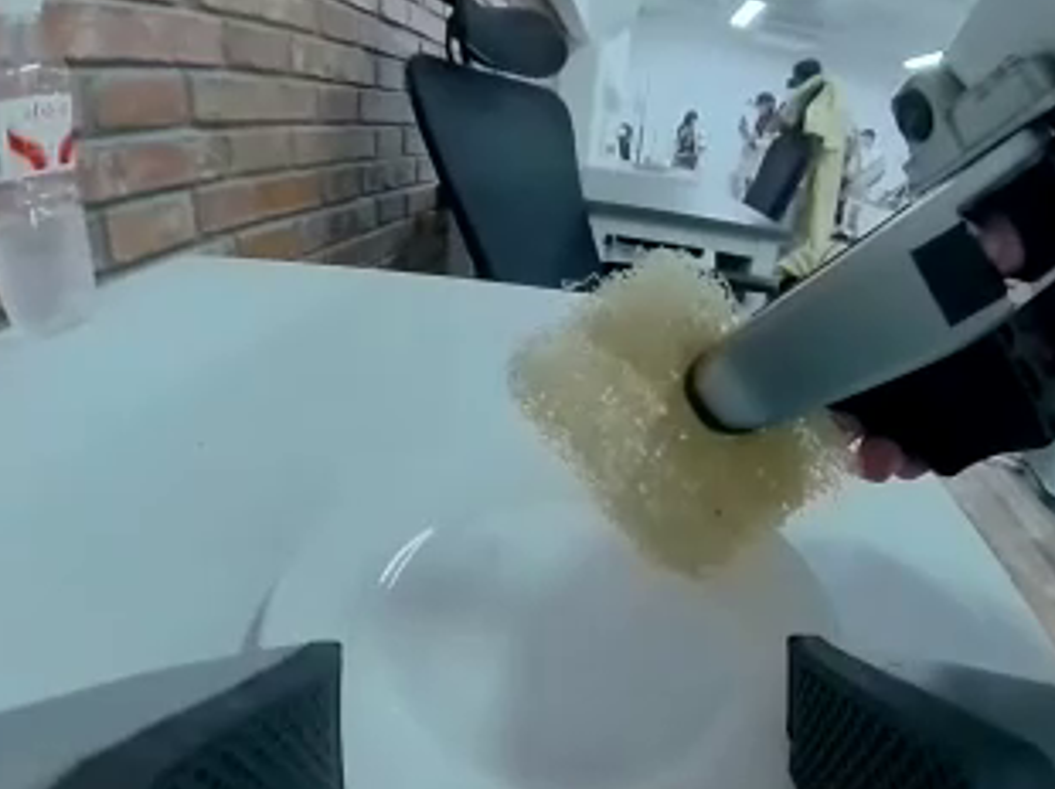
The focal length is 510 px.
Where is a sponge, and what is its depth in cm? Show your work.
Position in the image: (685, 488)
Edge pixels: (583, 300), (772, 532)
Size in the image = √((772 − 583)² + (532 − 300)²) = 299 px
True size ≈ 8.2 cm
Depth = focal length × true size / size in the image = 510 × 8.2 / 299 = 14.0 cm
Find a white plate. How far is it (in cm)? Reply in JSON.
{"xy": [563, 726], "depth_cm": 11.1}
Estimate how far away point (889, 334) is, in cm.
10.5
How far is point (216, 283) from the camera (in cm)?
36.8
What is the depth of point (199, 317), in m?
0.307
